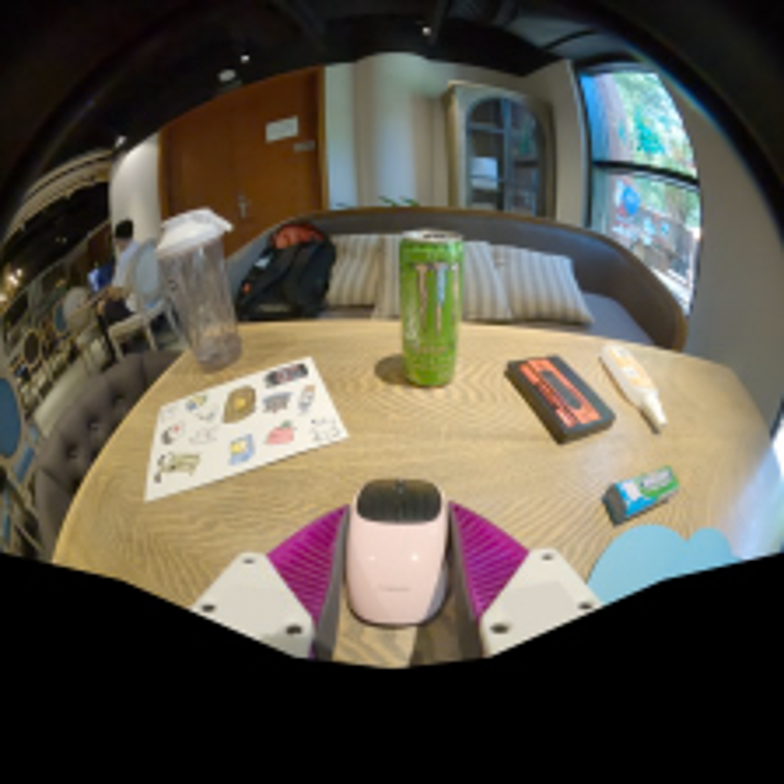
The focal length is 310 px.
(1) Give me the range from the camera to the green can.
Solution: Approximately 238 millimetres.
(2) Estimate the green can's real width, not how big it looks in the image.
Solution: I'd say 54 millimetres.
